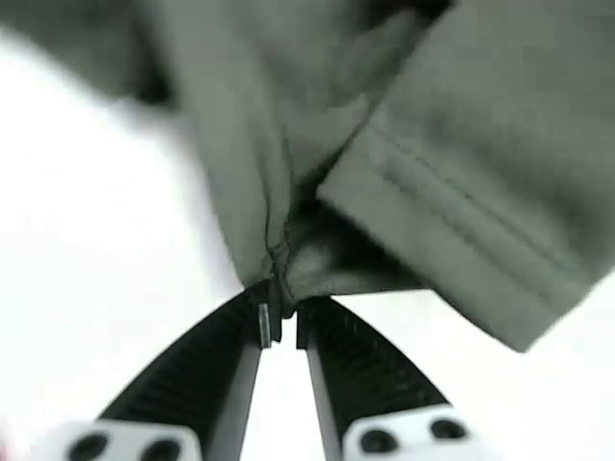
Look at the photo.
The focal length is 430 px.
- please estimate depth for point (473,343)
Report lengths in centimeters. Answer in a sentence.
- The distance from the camera to point (473,343) is 15.4 cm.
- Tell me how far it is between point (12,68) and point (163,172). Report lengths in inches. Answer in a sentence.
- The actual distance between point (12,68) and point (163,172) is close to 2.3 in.
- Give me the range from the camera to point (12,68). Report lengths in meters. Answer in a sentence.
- From the lens, point (12,68) is about 0.143 m away.
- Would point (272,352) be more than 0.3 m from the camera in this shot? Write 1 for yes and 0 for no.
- 0
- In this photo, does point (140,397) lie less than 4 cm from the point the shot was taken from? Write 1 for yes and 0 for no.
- 0
